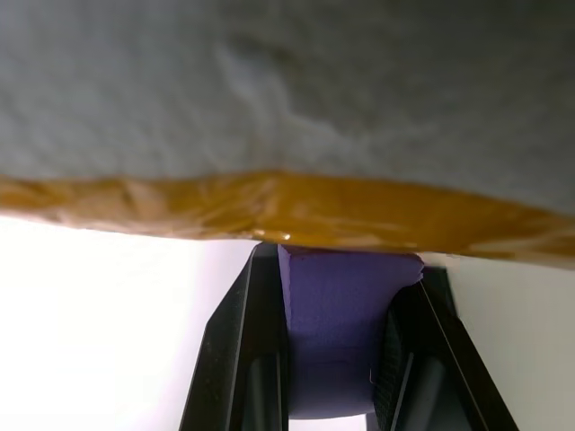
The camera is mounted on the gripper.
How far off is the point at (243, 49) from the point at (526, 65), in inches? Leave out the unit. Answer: 1.4
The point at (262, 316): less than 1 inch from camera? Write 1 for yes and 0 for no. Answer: 0
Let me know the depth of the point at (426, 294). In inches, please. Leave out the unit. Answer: 2.7
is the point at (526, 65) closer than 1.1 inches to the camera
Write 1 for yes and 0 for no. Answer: 0
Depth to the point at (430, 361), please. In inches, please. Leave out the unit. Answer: 2.4
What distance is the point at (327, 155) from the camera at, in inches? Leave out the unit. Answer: 2.3
